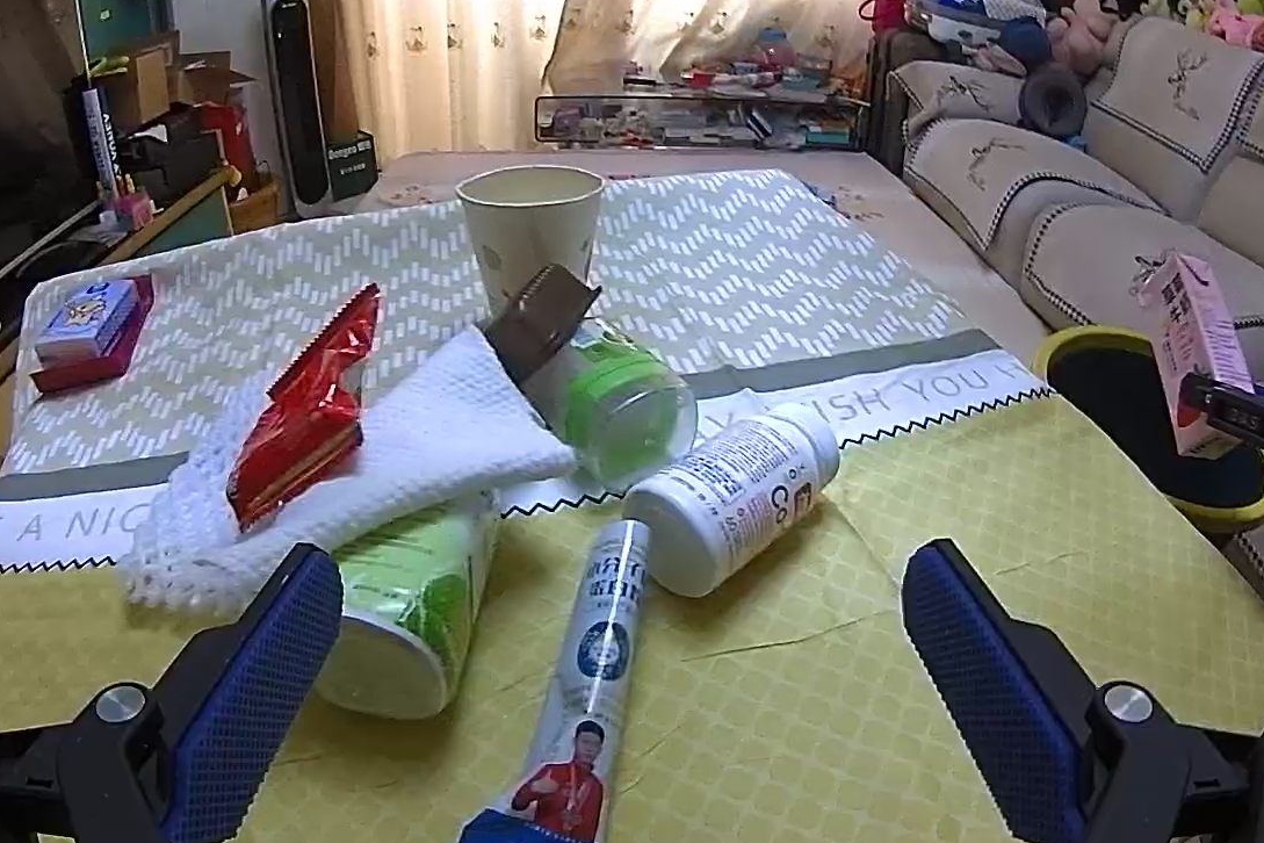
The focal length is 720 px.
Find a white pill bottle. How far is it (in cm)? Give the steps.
Pixel: (726, 490)
Opposite edges: (702, 443), (769, 545)
Apparent size = sqrt((769 - 702)**2 + (545 - 443)**2) = 122 px
Actual size ~ 4.4 cm
Depth = focal length * actual size / apparent size = 720 * 4.4 / 122 = 26.0 cm
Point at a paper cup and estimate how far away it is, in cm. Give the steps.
Pixel: (531, 229)
Opposite edges: (472, 245), (600, 210)
Apparent size = sqrt((600 - 472)**2 + (245 - 210)**2) = 133 px
Actual size ~ 7.1 cm
Depth = focal length * actual size / apparent size = 720 * 7.1 / 133 = 38.4 cm
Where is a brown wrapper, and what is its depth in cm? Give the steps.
Pixel: (540, 322)
Opposite edges: (510, 296), (564, 344)
Apparent size = sqrt((564 - 510)**2 + (344 - 296)**2) = 72 px
Actual size ~ 3.3 cm
Depth = focal length * actual size / apparent size = 720 * 3.3 / 72 = 33.0 cm
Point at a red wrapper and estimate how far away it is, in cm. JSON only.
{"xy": [308, 409], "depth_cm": 22.7}
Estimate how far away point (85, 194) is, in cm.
155.5
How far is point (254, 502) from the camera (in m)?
0.23
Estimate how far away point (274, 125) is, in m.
2.23
